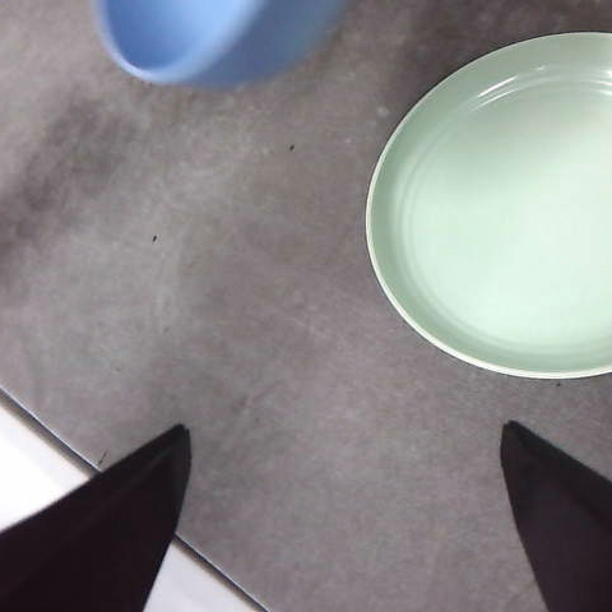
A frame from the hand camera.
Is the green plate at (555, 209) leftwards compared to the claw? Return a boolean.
false
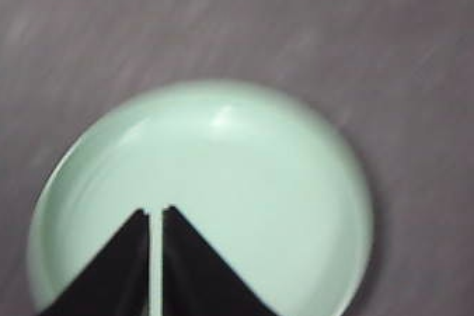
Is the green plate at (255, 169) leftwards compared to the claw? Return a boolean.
false
